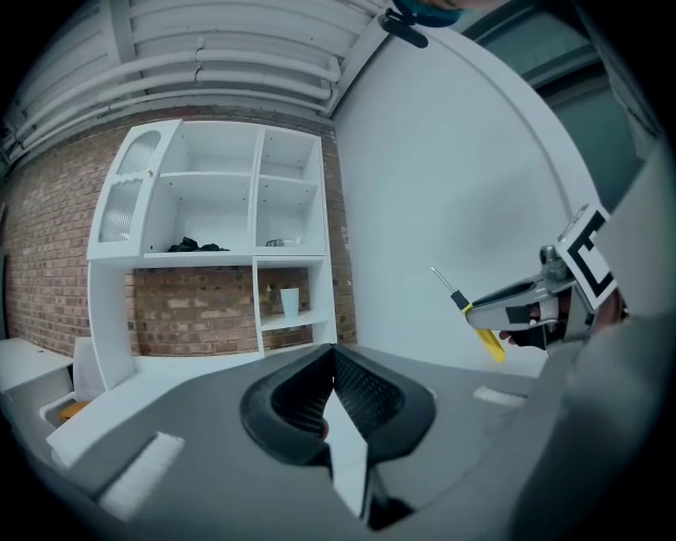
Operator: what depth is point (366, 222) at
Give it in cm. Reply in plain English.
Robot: Maybe 94.5 centimeters.
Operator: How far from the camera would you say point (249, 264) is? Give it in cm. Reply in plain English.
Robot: Roughly 70.5 centimeters from the viewpoint.
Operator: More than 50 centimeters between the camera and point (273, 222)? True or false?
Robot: True.
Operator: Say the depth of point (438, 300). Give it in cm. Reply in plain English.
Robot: It's 59.4 centimeters away.
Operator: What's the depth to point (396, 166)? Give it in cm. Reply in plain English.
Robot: It's roughly 71.8 centimeters from the lens.
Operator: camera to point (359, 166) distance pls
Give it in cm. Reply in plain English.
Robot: It's 95.9 centimeters away.
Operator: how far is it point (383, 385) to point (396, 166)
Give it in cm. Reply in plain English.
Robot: Around 93.0 centimeters, point to point.
